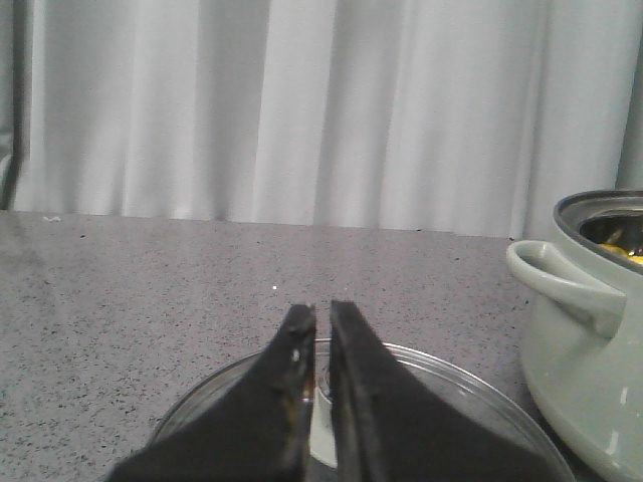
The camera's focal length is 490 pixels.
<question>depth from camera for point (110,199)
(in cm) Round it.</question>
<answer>about 72 centimeters</answer>
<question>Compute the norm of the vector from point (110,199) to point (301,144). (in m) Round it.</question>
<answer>about 0.29 meters</answer>
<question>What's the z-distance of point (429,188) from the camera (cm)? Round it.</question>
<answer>about 70 centimeters</answer>
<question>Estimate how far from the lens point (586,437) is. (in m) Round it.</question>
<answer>about 0.27 meters</answer>
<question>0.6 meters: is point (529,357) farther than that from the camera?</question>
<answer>no</answer>
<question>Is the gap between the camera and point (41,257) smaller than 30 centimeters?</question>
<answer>no</answer>
